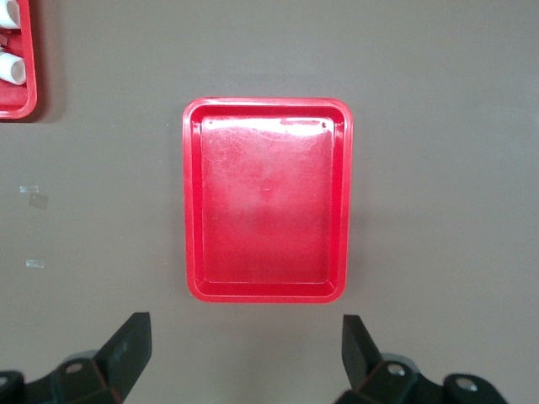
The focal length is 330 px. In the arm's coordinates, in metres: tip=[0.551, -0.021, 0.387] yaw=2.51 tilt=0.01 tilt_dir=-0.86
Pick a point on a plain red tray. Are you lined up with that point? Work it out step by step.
Plain red tray: at (267, 202)
Spot straight below the gripper: (265, 212)
Error right in the picture ≈ 0.003 m
Error up in the picture ≈ 0.017 m
Picture right, in the arm's axes = (cos(yaw), sin(yaw)) = (cos(2.51), sin(2.51)) = (-0.807, 0.590)
Picture up, in the arm's axes = (-sin(yaw), cos(yaw)) = (-0.590, -0.807)
Move = error right * picture right + error up * picture up = 0.003 * (-0.807, 0.590) + 0.017 * (-0.590, -0.807) = (-0.012, -0.012) m
Goal = tip + move = (0.551, -0.021) + (-0.012, -0.012) = (0.539, -0.033) m
Length of the move = sqrt((-0.012)^2 + (-0.012)^2) = 0.017 m
Lined up (within 0.02 m)? 0.017 < 0.02, so yes
